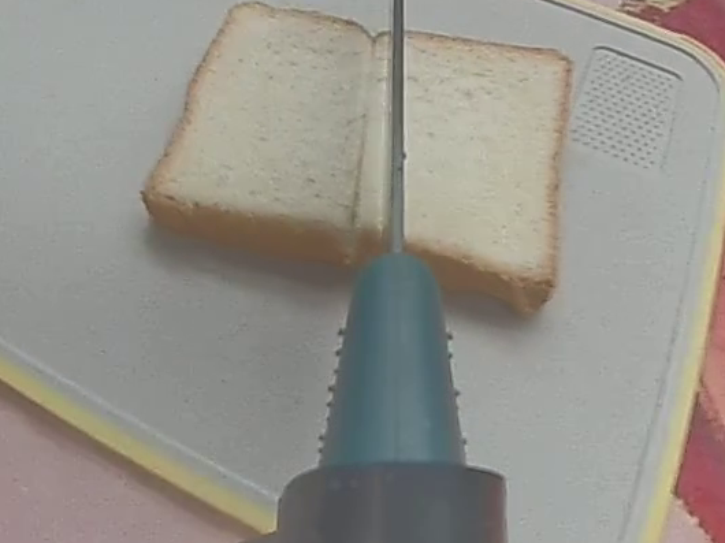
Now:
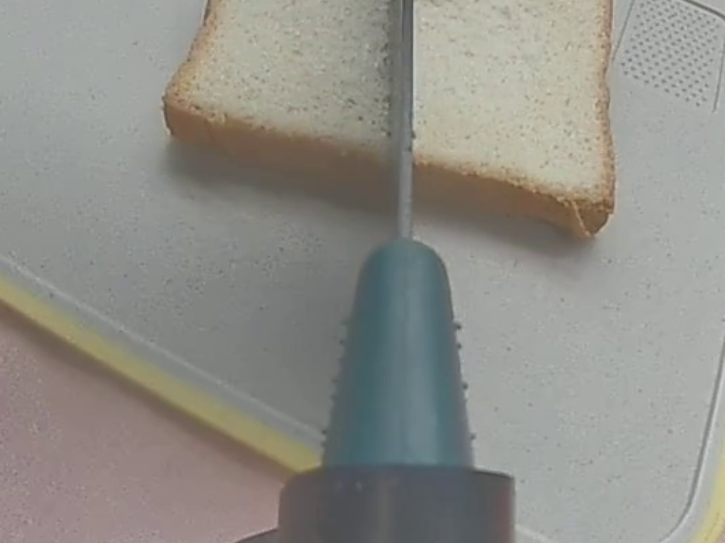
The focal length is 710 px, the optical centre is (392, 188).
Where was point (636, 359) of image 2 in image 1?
[572, 421]
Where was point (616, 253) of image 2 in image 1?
[558, 321]
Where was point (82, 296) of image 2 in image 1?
[68, 371]
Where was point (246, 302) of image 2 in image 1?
[213, 376]
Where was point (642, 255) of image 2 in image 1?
[583, 320]
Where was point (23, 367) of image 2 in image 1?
[17, 436]
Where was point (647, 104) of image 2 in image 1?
[595, 171]
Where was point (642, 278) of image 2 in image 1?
[581, 343]
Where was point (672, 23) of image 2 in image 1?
[625, 87]
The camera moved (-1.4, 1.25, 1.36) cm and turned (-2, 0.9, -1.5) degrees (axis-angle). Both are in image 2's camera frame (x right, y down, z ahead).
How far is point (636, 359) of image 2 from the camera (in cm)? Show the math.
Match in image 1: (572, 421)
Lens distortion: too large to triangulate
Depth by eye ≈ 14.0 cm
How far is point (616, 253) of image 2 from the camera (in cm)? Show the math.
Match in image 1: (558, 321)
Lens distortion: small
Without the rotation = (558, 321) rotated by (2, -0.9, 1.5) degrees = (542, 299)
Shift in x = 542 − 616 = -74 px
Pixels from centre = 542 − 392 = 150 px
Depth = (focal length × move right − pixels from centre × move ahead) ÷ shift = (710 × (-1.4) − 150 × 1.36) ÷ (-74) = (-994 − 204) ÷ (-74) = -1198 ÷ (-74) = 16.2 cm
